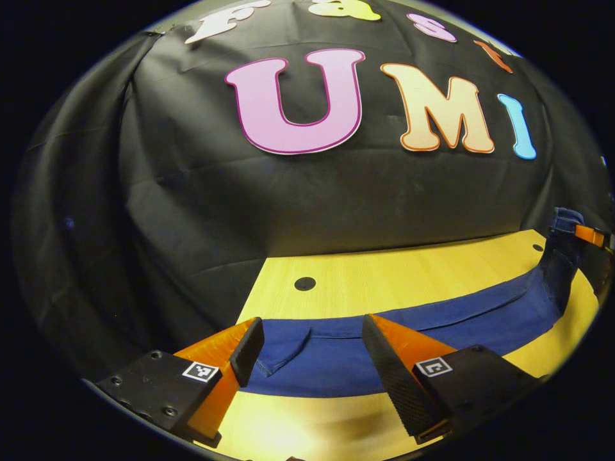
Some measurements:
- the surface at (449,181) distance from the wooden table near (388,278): 33.3 cm
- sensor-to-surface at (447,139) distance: 37.6 cm
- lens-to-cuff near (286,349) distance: 30.2 cm
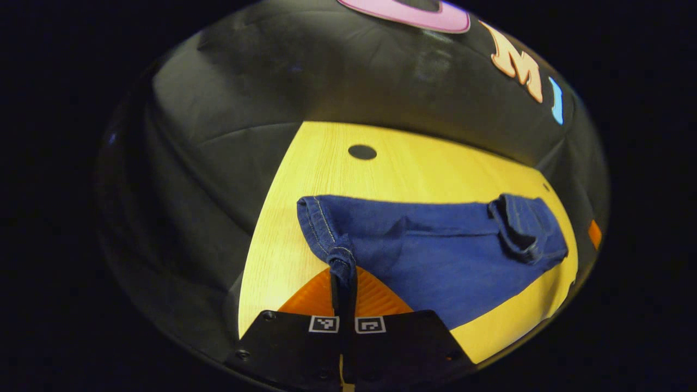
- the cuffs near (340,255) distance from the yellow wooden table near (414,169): 23.9 cm
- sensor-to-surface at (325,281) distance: 11.0 cm
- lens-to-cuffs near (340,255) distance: 13.6 cm
